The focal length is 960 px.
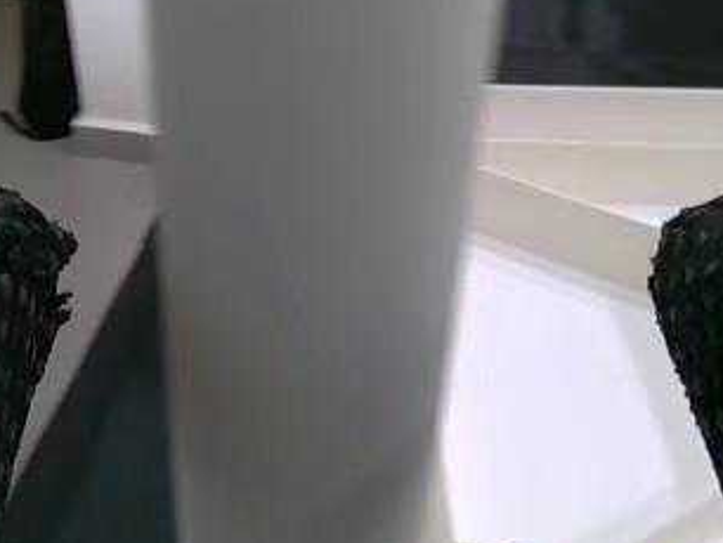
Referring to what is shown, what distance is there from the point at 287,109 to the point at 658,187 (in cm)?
37.6

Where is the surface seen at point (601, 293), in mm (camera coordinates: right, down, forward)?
(93, 7, 389)

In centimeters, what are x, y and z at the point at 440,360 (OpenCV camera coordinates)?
(0.9, 1.0, 11.1)

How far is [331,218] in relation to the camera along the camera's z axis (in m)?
0.09

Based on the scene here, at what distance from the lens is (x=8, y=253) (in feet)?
0.27

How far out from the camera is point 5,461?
0.250 feet

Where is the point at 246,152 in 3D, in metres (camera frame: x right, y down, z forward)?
(-0.011, -0.011, 0.089)

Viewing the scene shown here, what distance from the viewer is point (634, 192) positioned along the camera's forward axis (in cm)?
43.6

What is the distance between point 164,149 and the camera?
0.310ft

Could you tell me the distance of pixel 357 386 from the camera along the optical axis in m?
0.10

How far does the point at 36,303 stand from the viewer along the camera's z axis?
8.5 centimetres

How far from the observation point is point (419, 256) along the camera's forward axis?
9.9 centimetres

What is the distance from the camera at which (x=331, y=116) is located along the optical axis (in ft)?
0.28

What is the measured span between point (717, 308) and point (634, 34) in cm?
59.0
